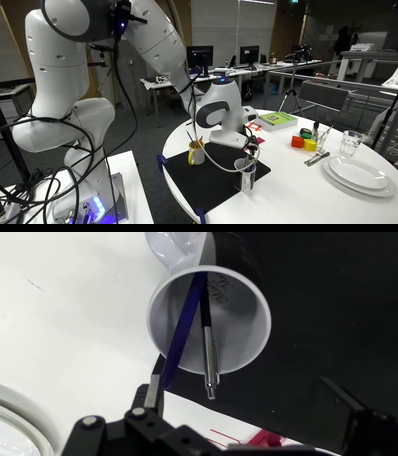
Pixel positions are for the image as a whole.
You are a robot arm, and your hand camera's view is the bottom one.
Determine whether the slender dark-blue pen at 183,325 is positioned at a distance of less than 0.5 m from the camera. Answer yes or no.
Yes

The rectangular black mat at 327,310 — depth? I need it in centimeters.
Around 28.1 cm

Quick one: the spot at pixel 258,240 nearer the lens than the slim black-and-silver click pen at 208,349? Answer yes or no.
No

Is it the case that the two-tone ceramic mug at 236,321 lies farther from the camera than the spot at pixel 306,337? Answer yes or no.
No

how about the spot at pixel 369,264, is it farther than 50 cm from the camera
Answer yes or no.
No

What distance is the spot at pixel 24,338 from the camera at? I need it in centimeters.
Around 34.7 cm

